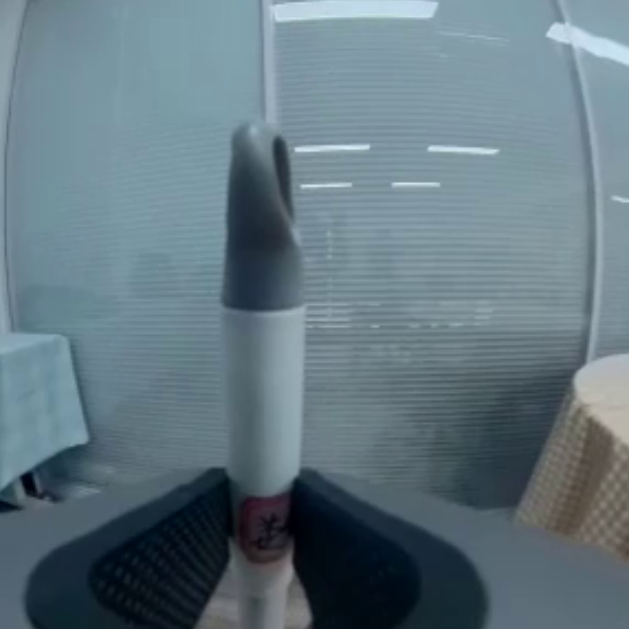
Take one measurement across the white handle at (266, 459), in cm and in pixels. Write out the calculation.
True size ≈ 2.1 cm
Edges: (229, 459), (300, 459)
Size in pixels = 300 − 229 = 71 px
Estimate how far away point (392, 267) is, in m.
0.946
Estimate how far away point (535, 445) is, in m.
0.943
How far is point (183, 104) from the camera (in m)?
0.974
